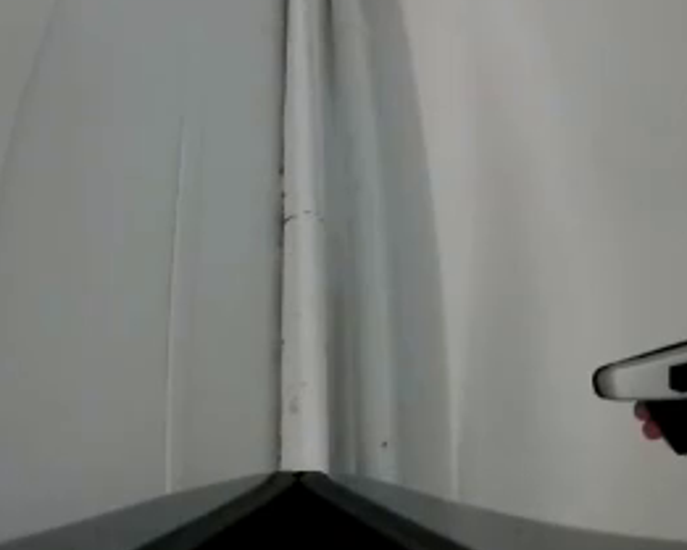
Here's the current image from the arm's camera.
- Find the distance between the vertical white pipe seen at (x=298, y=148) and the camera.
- 78.4 cm from the camera.
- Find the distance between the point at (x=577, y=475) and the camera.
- 82.6 cm from the camera.
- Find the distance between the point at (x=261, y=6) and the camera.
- 87.0 cm from the camera.
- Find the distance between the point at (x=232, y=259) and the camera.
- 68.9 cm from the camera.
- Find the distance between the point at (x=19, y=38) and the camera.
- 41.9 cm from the camera.
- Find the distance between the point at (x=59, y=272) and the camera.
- 44.5 cm from the camera.
